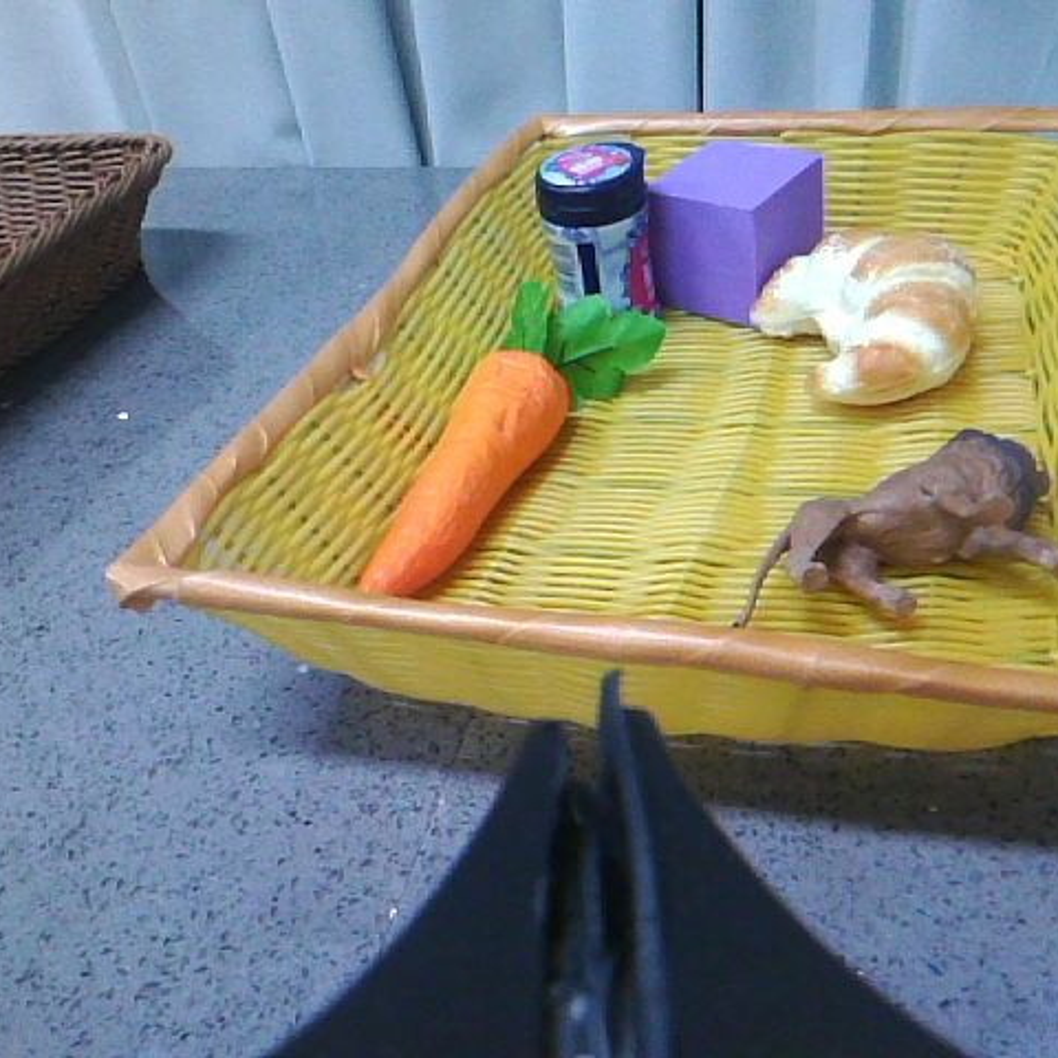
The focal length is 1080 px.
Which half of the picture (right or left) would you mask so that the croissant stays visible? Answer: left
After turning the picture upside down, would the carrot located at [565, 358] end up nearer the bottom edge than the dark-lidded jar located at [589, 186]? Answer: no
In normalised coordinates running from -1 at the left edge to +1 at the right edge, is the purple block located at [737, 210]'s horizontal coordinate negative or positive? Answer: positive
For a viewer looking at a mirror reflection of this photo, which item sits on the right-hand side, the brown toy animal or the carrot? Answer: the carrot
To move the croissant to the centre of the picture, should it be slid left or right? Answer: left
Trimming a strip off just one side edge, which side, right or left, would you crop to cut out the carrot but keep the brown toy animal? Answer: left
